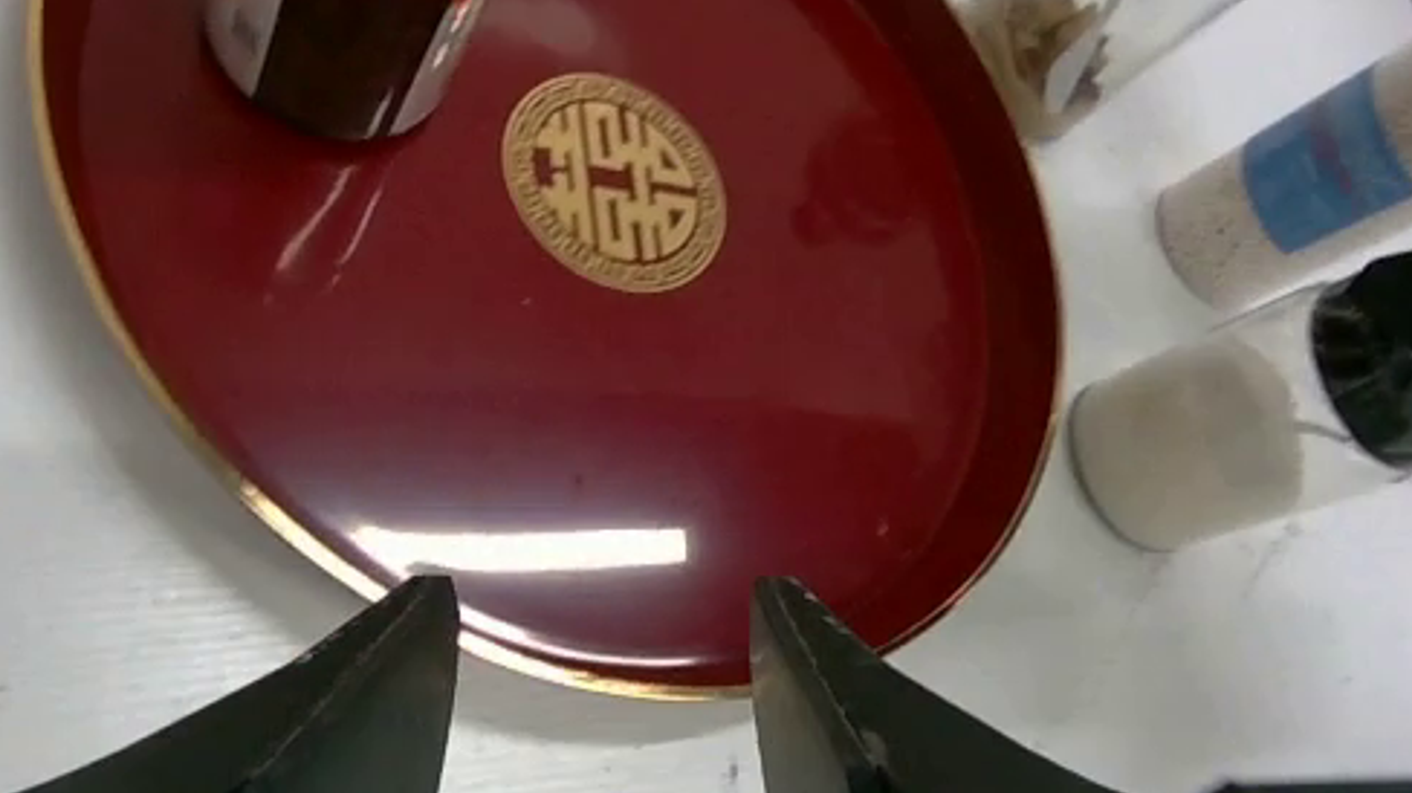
Depth reading at the round red tray, in inches? Around 12.6in.
How wide does the hand have to open to take the gold emblem, in inches? I'd say 2.7in.
How far does the gold emblem lie from the point of view of this shot, in inches? That's 12.7in.
